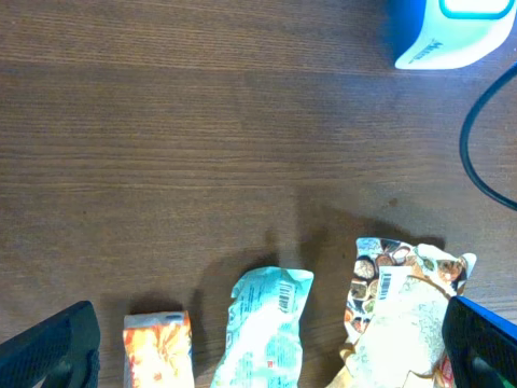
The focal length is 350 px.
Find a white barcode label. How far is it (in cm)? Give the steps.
Location: (285, 301)
Endpoints: (284, 313), (287, 283)
Apparent span = √((287 - 284)² + (313 - 283)²) = 30 px
Physical span ≈ 2.5 cm
Distance = focal length × physical span / apparent span = 350 × 2.5 / 30 = 29.2 cm
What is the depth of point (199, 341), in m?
0.312
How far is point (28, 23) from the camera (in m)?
0.271
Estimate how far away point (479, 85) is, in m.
0.368
